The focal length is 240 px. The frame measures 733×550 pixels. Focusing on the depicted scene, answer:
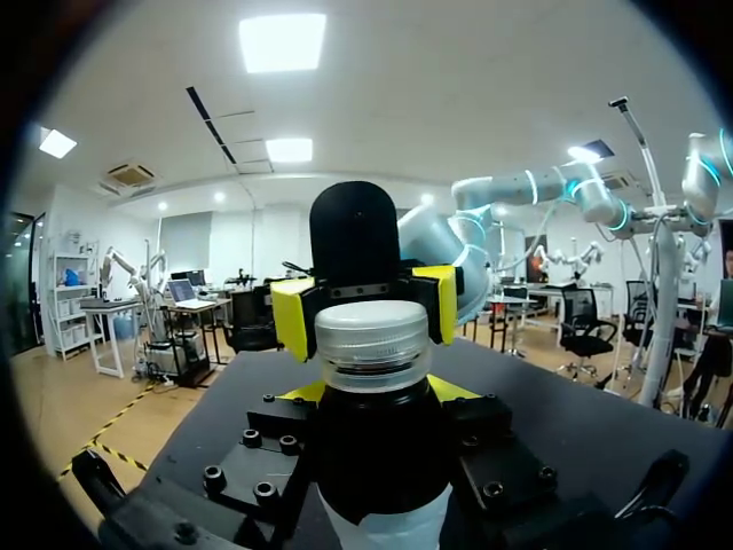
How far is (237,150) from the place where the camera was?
218.5 cm

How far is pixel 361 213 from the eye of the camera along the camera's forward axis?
18.3 cm

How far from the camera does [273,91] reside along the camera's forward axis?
4.472 ft

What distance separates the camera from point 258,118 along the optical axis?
1.697 m

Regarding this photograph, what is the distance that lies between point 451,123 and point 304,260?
10.774 ft

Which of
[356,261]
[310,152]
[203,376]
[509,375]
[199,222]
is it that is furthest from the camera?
[199,222]

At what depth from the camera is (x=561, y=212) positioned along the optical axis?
421.9 centimetres

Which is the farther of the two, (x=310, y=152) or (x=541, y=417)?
(x=310, y=152)

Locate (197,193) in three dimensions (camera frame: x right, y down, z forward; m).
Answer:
(-2.808, -1.434, 2.898)

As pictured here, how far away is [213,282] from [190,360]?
7.867ft

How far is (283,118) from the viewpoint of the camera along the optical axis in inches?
70.51

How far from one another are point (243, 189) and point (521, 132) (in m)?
3.854

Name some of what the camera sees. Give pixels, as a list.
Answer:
- cap (371, 344)

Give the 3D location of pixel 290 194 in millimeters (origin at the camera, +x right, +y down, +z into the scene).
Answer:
(-1393, -1475, 3654)

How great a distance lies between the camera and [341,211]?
18.2 centimetres

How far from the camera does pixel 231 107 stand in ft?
4.634

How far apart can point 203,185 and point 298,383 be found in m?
3.676

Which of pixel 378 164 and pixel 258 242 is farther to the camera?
pixel 258 242
